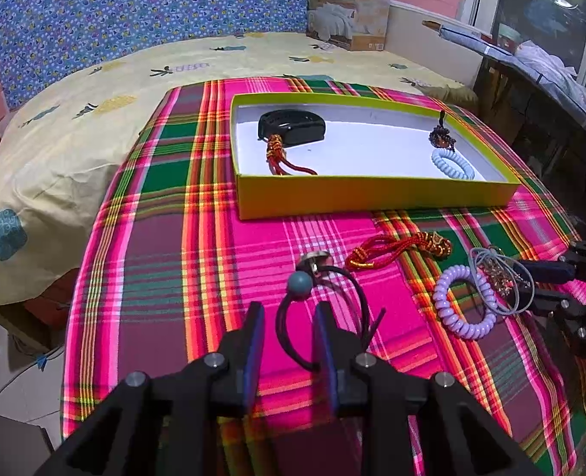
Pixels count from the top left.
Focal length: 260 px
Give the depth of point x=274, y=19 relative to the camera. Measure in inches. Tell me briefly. Point x=274, y=19 is at a depth of 44.4 in.
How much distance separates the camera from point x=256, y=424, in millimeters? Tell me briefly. The z-distance from the camera to point x=256, y=424 is 91 mm.
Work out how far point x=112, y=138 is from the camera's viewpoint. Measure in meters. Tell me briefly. Looking through the camera, point x=112, y=138 is about 0.360 m away.
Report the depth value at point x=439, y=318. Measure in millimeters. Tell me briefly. The estimated depth of point x=439, y=318 from the camera is 132 mm.
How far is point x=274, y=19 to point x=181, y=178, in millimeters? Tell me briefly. The direct distance between point x=274, y=19 and point x=181, y=178 works out to 1534 mm.
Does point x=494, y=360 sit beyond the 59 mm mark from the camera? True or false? true
